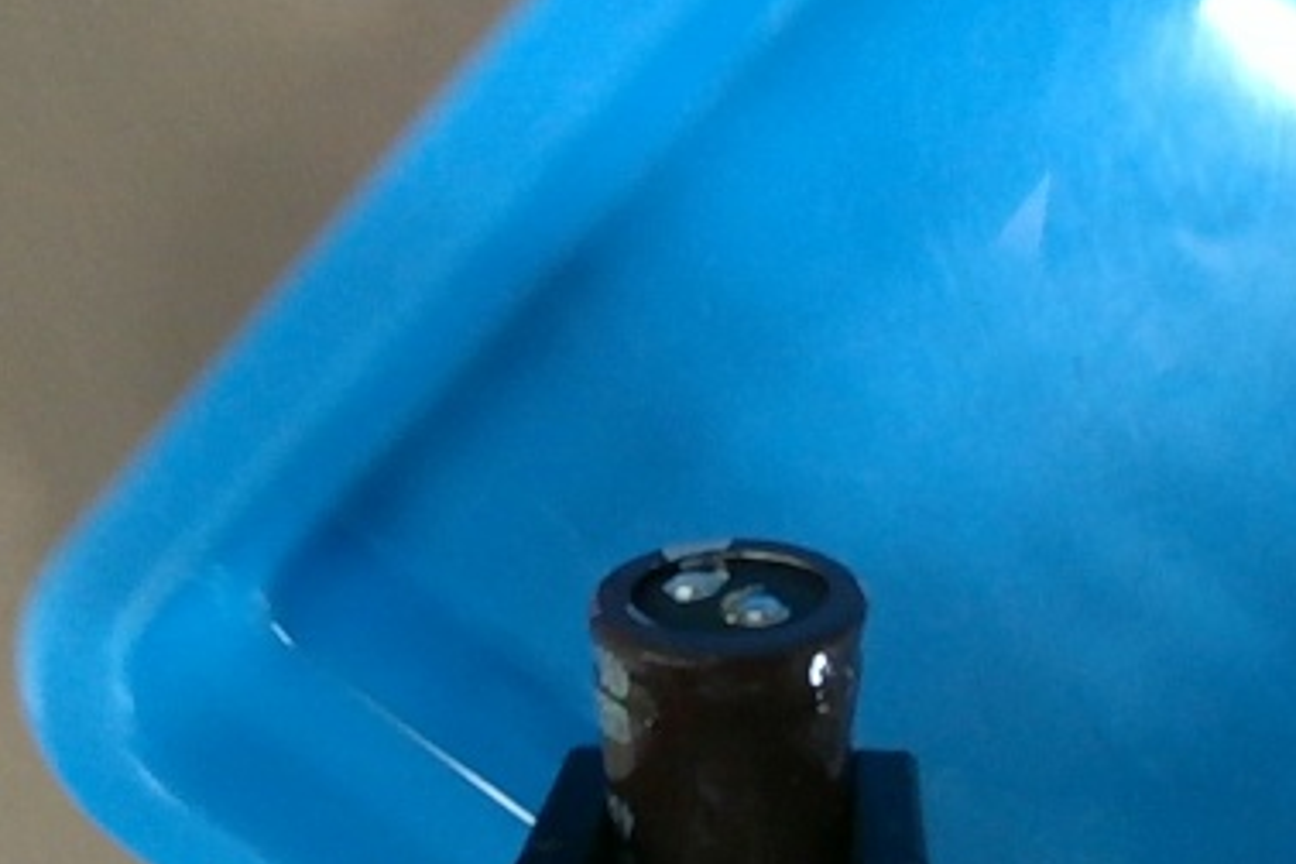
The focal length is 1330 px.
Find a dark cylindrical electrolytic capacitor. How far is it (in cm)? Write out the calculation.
Location: (728, 646)
Opposite edges: (622, 843), (848, 843)
Span in the image = 848 - 622 = 226 px
True span ~ 2.4 cm
Distance from the camera = focal length * true span / span in the image = 1330 * 2.4 / 226 = 14.1 cm
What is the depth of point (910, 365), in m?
0.195
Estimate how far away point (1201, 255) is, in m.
0.189
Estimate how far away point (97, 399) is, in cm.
20.1
